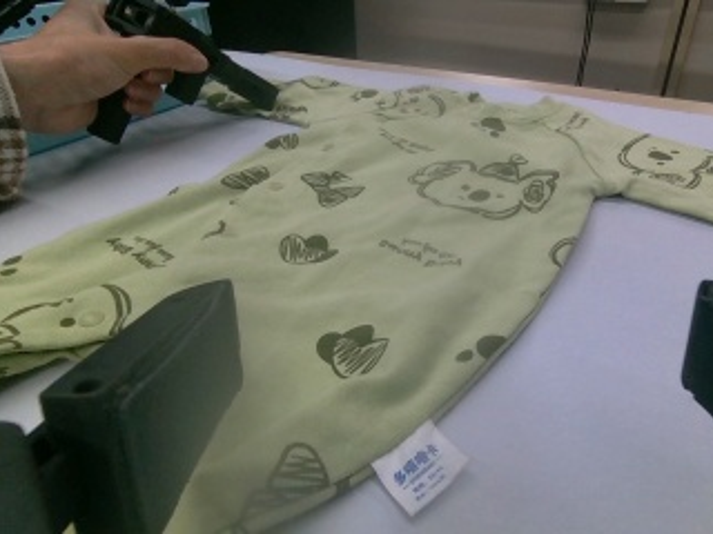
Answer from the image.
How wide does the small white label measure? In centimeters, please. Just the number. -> 2.4
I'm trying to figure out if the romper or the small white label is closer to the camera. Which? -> small white label
